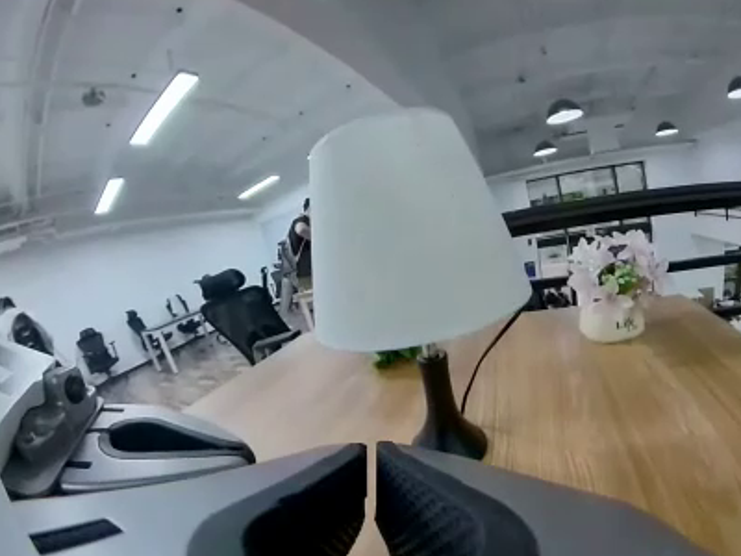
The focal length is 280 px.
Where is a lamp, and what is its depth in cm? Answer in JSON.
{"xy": [410, 245], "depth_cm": 19.4}
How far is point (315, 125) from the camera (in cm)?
520.7
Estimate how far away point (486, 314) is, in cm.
19.2
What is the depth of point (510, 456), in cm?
30.0
